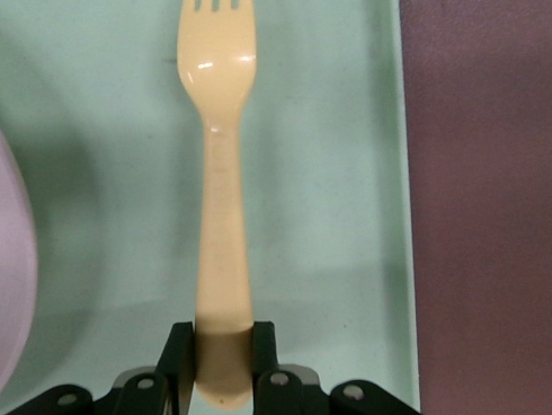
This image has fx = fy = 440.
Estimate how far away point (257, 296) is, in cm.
18.5
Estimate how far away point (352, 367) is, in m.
0.19
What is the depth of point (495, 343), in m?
0.20
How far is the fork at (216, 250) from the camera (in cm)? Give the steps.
Physical size ≈ 13.4 cm
Endpoints: (216, 8), (216, 406)
Size in pixels = 406 - 8 = 398 px
Distance from the camera = focal length · physical size / size in pixels = 440 · 13.4 / 398 = 14.8 cm
